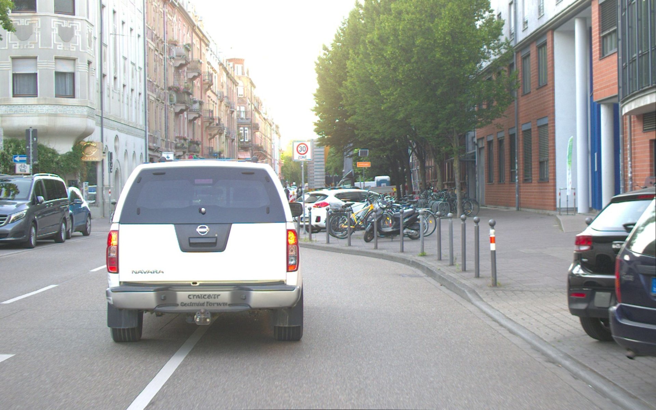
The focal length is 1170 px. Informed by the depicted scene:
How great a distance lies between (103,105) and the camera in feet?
175

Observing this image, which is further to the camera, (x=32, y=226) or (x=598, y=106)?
(x=598, y=106)

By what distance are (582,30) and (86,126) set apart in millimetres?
21947

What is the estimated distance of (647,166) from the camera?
32.7 metres

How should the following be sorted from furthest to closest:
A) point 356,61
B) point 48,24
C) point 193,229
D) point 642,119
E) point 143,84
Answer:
point 143,84 > point 356,61 > point 48,24 > point 642,119 > point 193,229

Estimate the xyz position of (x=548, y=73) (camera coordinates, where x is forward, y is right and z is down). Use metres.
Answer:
(47.74, 9.08, -5.15)

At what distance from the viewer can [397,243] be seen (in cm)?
2907

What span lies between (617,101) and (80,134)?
82.7 ft

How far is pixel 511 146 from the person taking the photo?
58595mm

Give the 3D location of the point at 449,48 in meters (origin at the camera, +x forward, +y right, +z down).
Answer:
(44.16, 4.68, -5.73)

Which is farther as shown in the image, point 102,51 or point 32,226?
point 102,51

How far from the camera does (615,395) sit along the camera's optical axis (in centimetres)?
855

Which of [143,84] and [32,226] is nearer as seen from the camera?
[32,226]

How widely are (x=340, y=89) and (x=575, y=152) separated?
27635 mm

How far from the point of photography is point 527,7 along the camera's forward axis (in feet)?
170

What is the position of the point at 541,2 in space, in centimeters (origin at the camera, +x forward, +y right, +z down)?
(4851, 895, -816)

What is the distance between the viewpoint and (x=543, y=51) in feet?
159

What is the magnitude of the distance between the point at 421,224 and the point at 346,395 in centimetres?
2160

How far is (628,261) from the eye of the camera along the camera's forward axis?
27.0 ft

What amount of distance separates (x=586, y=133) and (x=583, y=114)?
0.73 metres

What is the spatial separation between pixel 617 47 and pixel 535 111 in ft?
45.1

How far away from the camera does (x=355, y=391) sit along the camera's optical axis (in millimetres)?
8954

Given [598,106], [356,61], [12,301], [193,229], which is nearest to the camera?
[193,229]
